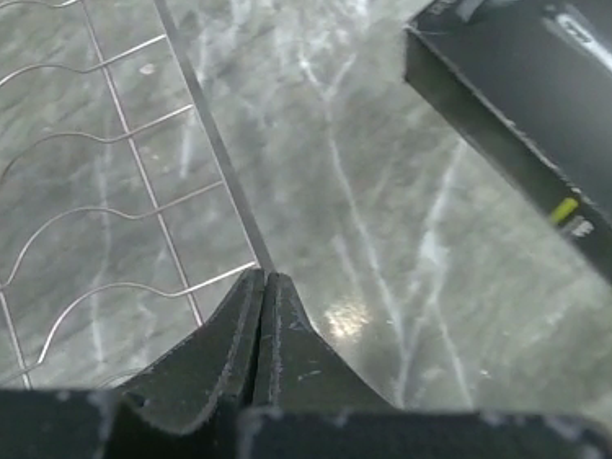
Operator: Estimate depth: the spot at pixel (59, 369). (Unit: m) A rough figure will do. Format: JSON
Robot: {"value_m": 0.32}
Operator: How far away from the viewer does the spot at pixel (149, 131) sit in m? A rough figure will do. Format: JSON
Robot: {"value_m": 0.34}
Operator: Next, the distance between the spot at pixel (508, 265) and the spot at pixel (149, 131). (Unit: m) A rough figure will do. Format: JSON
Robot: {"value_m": 0.19}
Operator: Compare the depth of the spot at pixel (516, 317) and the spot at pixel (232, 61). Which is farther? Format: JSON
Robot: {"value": "spot at pixel (232, 61)"}
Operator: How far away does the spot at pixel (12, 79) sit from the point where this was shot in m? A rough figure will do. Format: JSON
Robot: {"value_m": 0.36}
